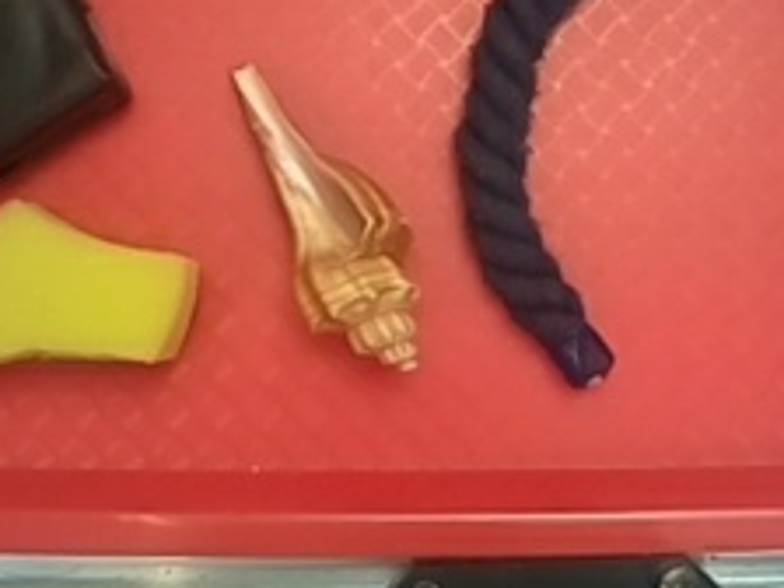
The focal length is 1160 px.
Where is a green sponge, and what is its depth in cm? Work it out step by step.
Position in the image: (61, 295)
Endpoints: (68, 222), (68, 362)
Apparent size = 362 − 222 = 140 px
Physical size ≈ 3.2 cm
Depth = focal length × physical size / apparent size = 1160 × 3.2 / 140 = 26.5 cm
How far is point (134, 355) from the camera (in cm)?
25.7
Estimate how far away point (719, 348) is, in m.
0.285
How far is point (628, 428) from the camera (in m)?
0.282
